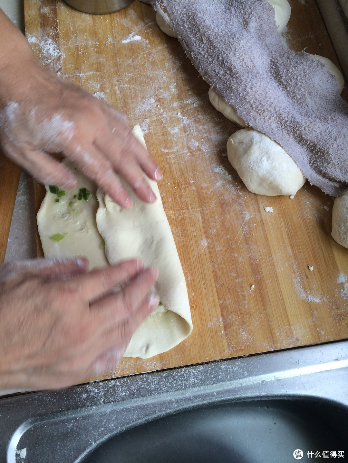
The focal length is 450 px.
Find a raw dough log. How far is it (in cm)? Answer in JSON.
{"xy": [154, 251], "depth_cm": 48.4}
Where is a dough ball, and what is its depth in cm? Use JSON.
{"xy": [263, 164], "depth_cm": 49.9}
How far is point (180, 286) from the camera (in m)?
0.467
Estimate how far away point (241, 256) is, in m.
0.506
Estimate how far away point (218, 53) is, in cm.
52.4
